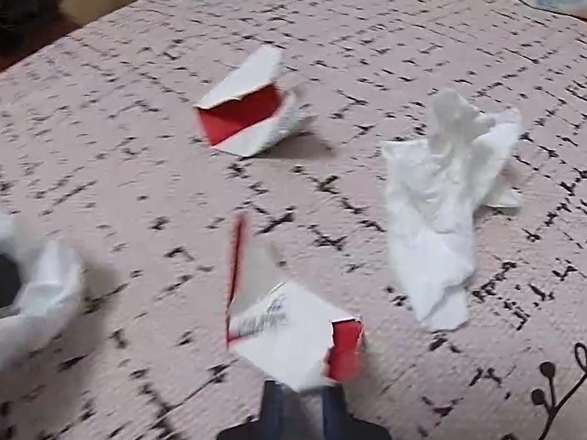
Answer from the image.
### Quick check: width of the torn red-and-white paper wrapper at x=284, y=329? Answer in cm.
3.4cm or so.

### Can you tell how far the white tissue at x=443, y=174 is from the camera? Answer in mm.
146mm from the camera.

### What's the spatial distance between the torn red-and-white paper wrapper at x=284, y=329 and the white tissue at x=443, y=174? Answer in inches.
Somewhere around 3.1in.

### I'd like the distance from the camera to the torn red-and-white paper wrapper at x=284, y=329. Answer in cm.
Somewhere near 14.8cm.

